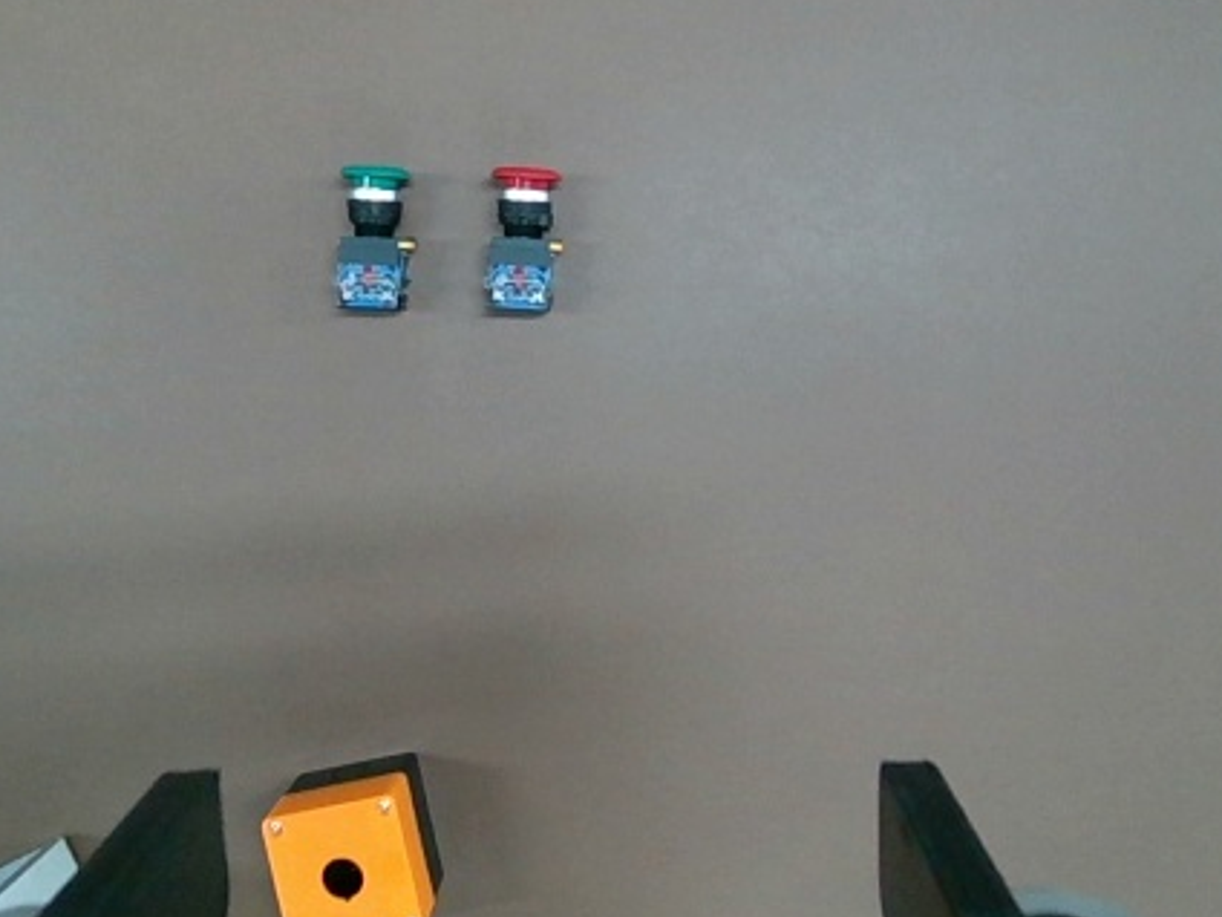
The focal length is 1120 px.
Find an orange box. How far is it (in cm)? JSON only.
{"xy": [353, 857], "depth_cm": 58.0}
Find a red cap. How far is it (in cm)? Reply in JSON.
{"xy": [514, 174], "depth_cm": 60.1}
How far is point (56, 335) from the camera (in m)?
0.635
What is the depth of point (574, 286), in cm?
62.9
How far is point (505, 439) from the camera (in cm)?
63.4
